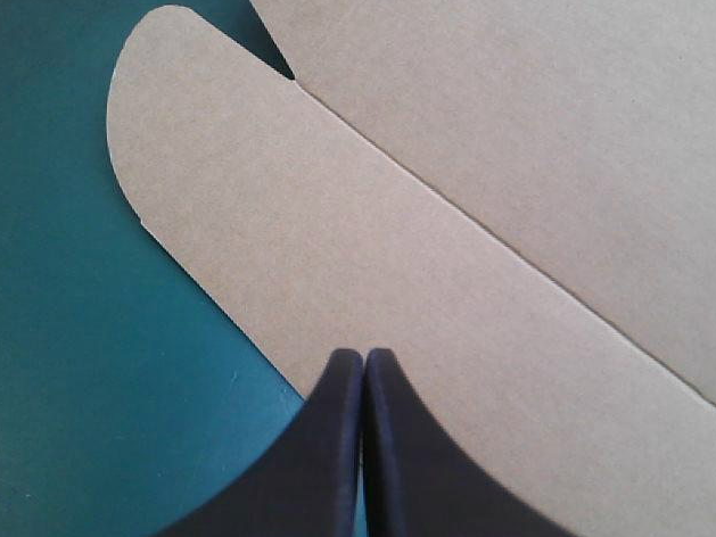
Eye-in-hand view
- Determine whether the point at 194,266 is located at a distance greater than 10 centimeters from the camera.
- yes
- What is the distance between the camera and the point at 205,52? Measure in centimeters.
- From the viewpoint of this photo, the point at 205,52 is 31.2 centimeters away.
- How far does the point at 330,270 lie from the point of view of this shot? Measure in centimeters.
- The point at 330,270 is at a depth of 25.1 centimeters.
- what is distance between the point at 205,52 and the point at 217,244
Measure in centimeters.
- As the crow flies, the point at 205,52 to the point at 217,244 is 12.4 centimeters.
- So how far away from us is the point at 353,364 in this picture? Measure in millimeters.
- From the lens, the point at 353,364 is about 110 millimeters away.
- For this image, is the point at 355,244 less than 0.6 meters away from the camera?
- yes
